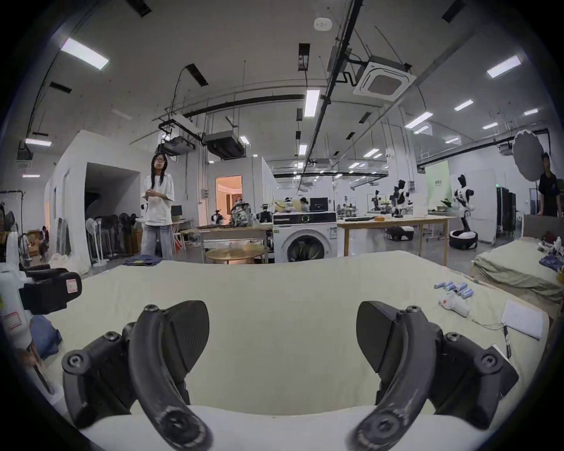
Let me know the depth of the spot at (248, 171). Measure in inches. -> 250 in.
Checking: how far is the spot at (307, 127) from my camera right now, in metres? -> 7.18 m.
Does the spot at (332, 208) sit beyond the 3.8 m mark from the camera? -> Yes.
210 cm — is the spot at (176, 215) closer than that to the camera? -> No.
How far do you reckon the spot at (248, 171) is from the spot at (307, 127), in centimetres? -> 377 cm.
